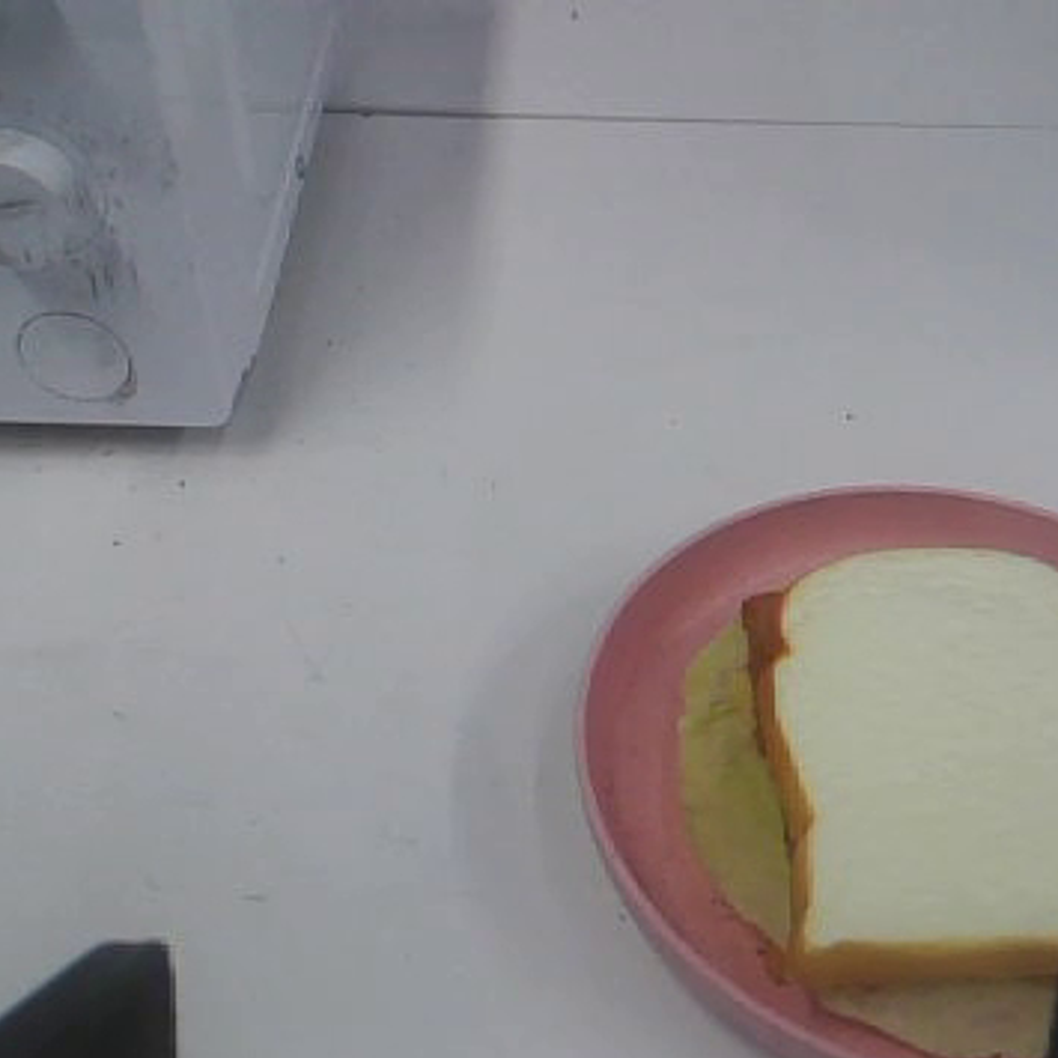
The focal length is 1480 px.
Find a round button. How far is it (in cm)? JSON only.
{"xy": [73, 356], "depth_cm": 49.4}
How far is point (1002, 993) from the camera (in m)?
0.379
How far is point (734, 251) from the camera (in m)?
0.625
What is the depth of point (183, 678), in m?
0.464
